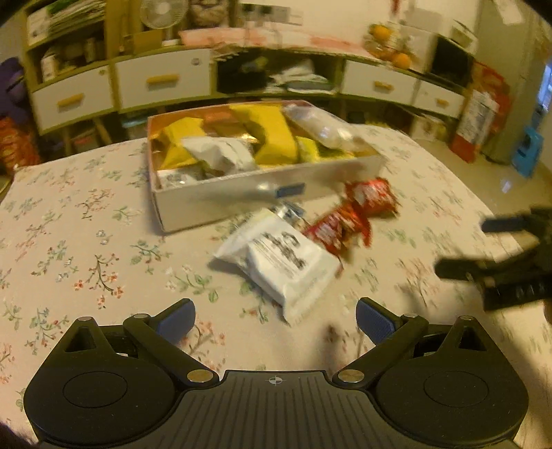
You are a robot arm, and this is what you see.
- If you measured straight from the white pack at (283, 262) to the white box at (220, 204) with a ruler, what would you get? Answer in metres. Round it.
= 0.08
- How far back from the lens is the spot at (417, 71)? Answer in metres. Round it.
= 1.01
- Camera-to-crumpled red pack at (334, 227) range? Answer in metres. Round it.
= 0.20
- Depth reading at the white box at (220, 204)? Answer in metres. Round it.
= 0.22
